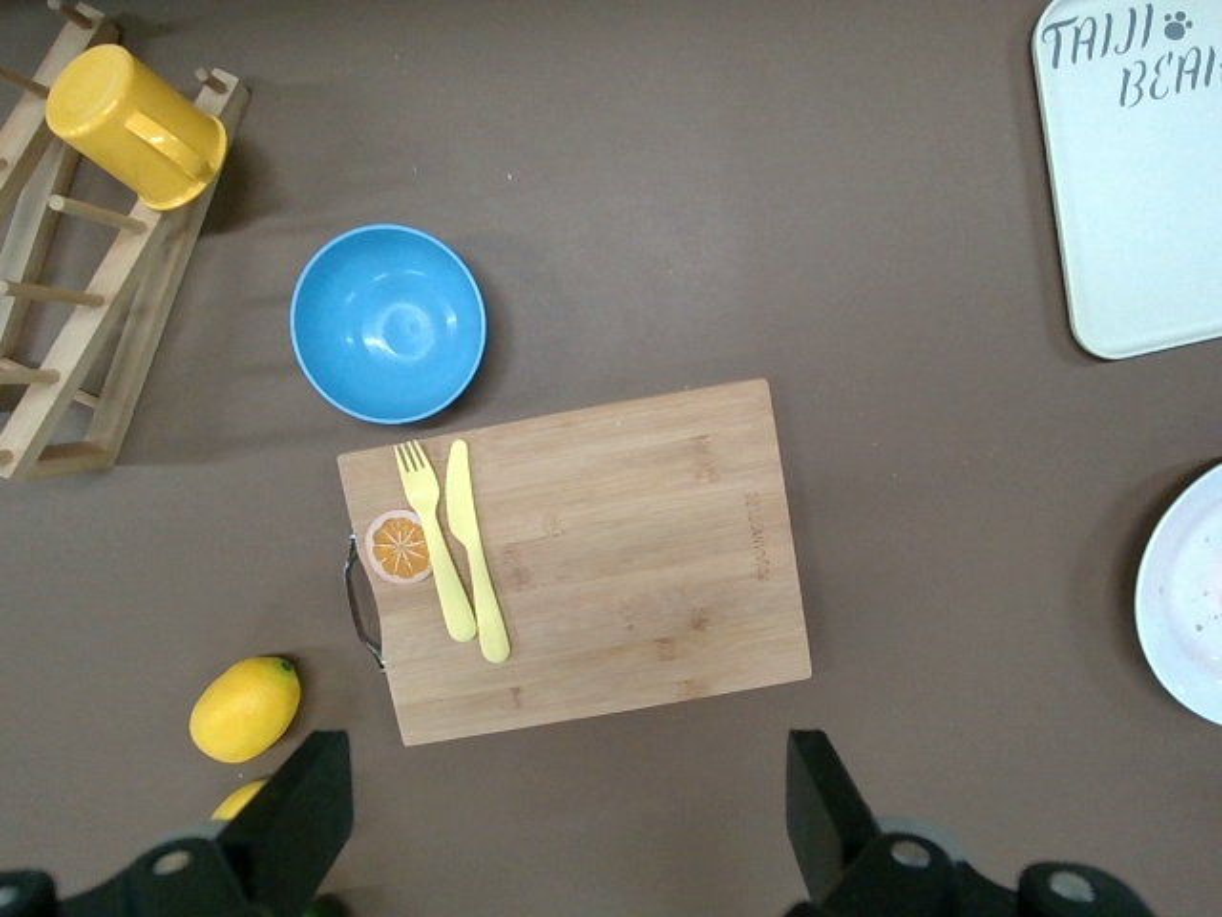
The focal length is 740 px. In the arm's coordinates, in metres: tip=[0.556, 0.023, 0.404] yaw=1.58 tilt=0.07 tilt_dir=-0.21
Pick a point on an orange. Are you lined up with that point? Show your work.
Orange: pixel (396, 549)
Going straight down, the gripper lands at: (611, 468)
Error right in the picture: about -0.166 m
Error up in the picture: about -0.057 m
Picture right, in the arm's axes = (cos(yaw), sin(yaw)) = (cos(1.58), sin(1.58)) = (-0.009, 1.000)
Picture up, in the arm's axes = (-sin(yaw), cos(yaw)) = (-1.000, -0.009)
Move = error right * picture right + error up * picture up = -0.166 * (-0.009, 1.000) + (-0.057) * (-1.000, -0.009) = (0.058, -0.165) m
Target = tip + move = (0.556, 0.023) + (0.058, -0.165) = (0.614, -0.142) m
Length of the move = sqrt(0.058^2 + (-0.165)^2) = 0.175 m
Lined up (within 0.02 m)? 0.175 >= 0.02, so no
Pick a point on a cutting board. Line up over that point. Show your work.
Cutting board: pixel (634, 516)
Going straight down, the gripper lands at: (611, 468)
Error right in the picture: about 0.017 m
Error up in the picture: about -0.037 m
Picture right, in the arm's axes = (cos(yaw), sin(yaw)) = (cos(1.58), sin(1.58)) = (-0.009, 1.000)
Picture up, in the arm's axes = (-sin(yaw), cos(yaw)) = (-1.000, -0.009)
Move = error right * picture right + error up * picture up = 0.017 * (-0.009, 1.000) + (-0.037) * (-1.000, -0.009) = (0.037, 0.017) m
Target = tip + move = (0.556, 0.023) + (0.037, 0.017) = (0.593, 0.040) m
Length of the move = sqrt(0.037^2 + 0.017^2) = 0.041 m
Lined up already (within 0.02 m)? 0.041 >= 0.02, so no
